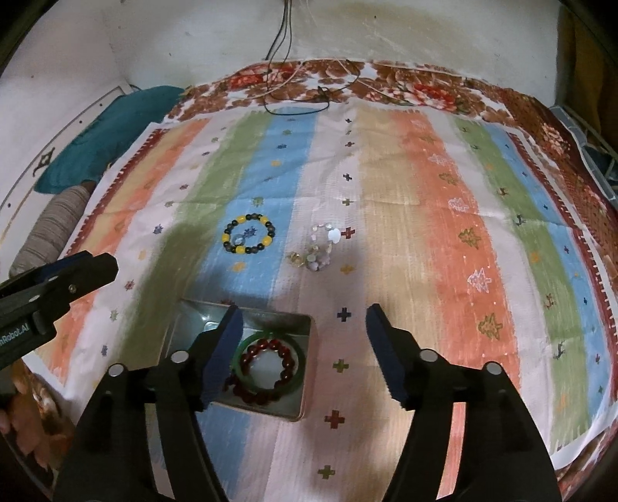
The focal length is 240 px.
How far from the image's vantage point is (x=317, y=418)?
19.2cm

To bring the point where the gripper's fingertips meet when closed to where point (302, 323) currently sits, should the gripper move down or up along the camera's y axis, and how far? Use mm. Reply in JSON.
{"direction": "down", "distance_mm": 28}

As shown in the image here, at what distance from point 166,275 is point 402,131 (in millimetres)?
558

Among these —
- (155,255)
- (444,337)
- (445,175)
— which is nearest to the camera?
(444,337)

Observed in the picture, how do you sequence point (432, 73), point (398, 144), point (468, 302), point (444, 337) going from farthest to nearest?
point (432, 73) > point (398, 144) > point (468, 302) > point (444, 337)

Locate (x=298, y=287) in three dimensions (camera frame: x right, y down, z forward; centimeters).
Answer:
(-1.2, 4.1, 28.3)

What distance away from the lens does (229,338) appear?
0.091 meters

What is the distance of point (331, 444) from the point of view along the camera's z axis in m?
0.172

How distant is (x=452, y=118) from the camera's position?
510 millimetres

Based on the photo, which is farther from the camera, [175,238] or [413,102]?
[413,102]

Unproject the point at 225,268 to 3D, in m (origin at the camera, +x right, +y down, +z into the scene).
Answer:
(-0.113, 0.022, 0.311)

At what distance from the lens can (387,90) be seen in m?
0.598

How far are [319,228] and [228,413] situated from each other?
0.262m

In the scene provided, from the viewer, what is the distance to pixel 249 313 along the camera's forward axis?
0.215m

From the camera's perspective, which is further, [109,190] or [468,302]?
[109,190]

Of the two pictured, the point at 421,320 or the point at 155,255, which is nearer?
the point at 421,320

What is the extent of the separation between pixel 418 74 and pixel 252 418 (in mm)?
1013

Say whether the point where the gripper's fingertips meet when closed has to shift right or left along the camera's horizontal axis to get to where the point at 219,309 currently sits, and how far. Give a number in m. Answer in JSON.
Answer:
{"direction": "left", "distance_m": 0.089}

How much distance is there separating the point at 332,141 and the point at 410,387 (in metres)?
0.484

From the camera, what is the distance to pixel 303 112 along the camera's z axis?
0.562 m

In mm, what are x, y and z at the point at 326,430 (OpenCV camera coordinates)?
(17, 172, 183)

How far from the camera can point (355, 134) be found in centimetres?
46.7

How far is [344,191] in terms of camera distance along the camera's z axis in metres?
0.363

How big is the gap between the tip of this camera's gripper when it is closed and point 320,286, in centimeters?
15.1

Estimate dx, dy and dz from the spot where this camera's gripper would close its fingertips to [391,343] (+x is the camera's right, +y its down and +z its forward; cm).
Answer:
(3.1, -0.1, -4.6)

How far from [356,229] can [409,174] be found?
0.546ft

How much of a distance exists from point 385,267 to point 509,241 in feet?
0.770
